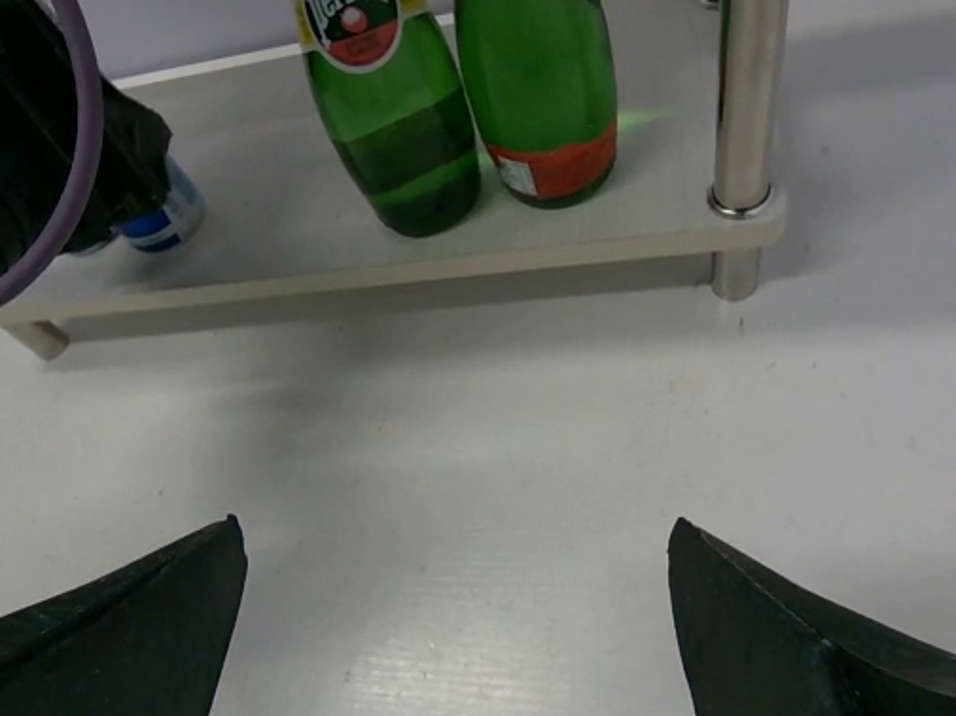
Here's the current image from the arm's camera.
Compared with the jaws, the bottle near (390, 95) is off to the left.
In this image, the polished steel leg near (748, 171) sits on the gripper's right.
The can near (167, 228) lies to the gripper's left.
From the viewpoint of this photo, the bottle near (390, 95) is 317 millimeters away.
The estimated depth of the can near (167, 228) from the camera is 428 millimeters.
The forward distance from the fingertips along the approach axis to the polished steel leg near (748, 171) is 224 millimeters.
